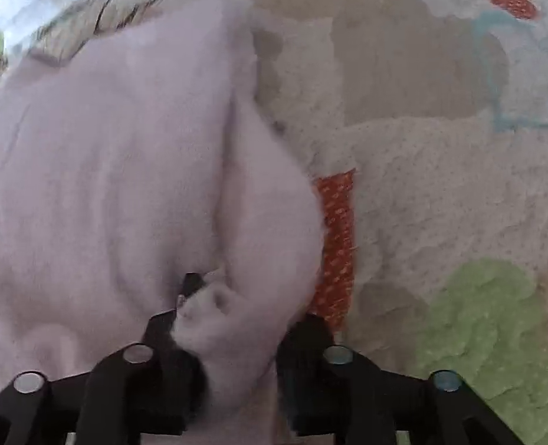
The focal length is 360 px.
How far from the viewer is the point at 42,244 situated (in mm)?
138

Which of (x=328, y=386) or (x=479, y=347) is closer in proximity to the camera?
(x=328, y=386)

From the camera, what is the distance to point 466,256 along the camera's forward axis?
136 mm

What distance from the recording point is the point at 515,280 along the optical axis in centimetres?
12.5

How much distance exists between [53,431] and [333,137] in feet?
0.548

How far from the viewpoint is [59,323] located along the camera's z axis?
0.420ft

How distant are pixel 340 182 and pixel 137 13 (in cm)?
25.8

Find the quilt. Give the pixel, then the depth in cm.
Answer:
[504, 197], 14.0 cm

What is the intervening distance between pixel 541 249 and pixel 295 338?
0.116 m

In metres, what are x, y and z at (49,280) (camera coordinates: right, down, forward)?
(-0.095, 0.027, 0.133)

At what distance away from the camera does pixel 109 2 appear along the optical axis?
0.310 meters

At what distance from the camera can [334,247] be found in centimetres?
15.4

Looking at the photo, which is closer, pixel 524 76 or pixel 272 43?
pixel 524 76

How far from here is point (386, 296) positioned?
13.8cm

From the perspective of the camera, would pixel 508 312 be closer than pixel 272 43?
Yes

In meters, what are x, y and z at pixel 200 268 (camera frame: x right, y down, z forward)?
(-0.026, 0.016, 0.125)

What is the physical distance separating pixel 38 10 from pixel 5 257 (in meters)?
0.362

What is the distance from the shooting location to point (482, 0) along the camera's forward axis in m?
0.184
